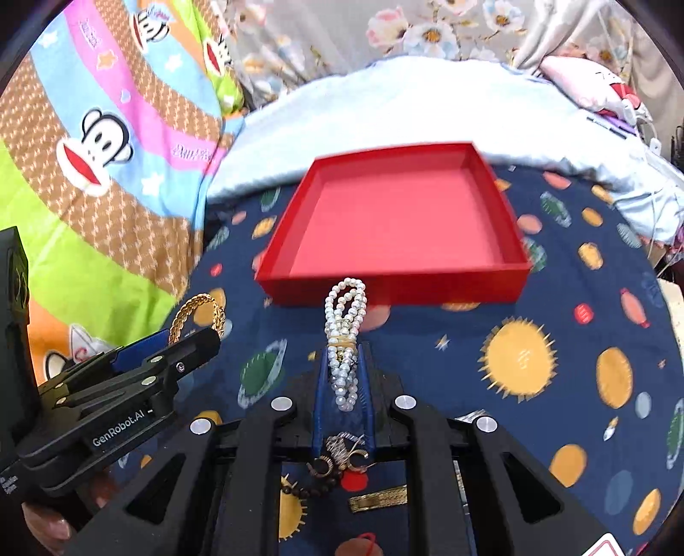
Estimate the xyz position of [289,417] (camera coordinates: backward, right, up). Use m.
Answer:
(-0.074, -0.017, -0.040)

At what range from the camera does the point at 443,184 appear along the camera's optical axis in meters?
0.329

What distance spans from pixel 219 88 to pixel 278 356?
97.6cm

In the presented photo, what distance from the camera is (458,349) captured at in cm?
19.6

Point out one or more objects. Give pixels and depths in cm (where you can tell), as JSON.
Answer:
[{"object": "gold clip", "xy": [378, 498], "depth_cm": 14.3}, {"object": "bangle", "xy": [199, 314]}, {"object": "pale blue blanket", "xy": [428, 107], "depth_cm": 46.2}, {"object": "navy cloth", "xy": [556, 342], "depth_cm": 16.8}, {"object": "pearl bracelet", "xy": [344, 317]}]

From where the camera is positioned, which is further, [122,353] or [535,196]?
[535,196]

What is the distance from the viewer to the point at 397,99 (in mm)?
540

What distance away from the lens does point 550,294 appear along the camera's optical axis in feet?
0.639

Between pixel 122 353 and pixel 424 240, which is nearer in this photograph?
pixel 122 353

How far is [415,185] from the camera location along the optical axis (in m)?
0.342

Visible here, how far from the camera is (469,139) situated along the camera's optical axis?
340 millimetres

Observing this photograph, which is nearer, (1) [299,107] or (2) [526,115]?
(2) [526,115]

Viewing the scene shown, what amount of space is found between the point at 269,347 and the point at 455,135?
412 mm

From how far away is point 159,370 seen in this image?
0.309 feet

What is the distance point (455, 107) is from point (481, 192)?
0.320 m

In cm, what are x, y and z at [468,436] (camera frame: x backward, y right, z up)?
(-6.5, 3.8, -4.5)

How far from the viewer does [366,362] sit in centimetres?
10.3

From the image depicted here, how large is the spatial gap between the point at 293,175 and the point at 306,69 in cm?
85.2
